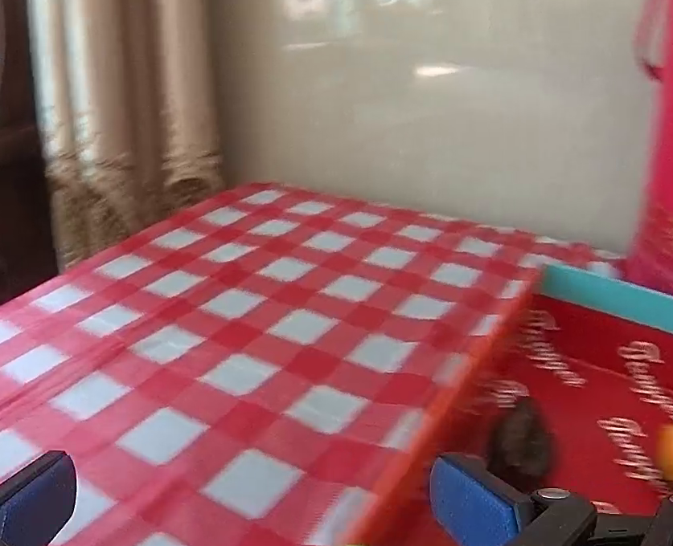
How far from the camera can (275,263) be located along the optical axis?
0.449 m

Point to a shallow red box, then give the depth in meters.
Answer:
(650, 371), 0.314 meters

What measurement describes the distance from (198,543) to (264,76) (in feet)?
1.729

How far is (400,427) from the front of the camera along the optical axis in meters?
0.284

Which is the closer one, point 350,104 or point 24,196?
point 350,104

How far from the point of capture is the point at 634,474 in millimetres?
252

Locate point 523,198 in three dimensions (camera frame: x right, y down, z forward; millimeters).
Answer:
(176, -71, 546)

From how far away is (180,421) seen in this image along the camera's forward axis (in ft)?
0.924

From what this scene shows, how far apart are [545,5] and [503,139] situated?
133mm

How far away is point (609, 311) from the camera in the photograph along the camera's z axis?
1.050ft

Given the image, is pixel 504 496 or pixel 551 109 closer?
pixel 504 496

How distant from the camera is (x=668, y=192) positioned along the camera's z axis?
1.217 ft

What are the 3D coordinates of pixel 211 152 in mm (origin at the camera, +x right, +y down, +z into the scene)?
(-136, -136, 651)

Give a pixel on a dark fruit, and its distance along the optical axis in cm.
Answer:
[522, 443], 23.8 cm

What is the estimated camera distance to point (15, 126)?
0.654 meters

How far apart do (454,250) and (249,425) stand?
0.257m

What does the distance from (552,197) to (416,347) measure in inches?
10.45

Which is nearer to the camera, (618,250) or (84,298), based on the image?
(84,298)

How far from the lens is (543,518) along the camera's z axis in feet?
0.291
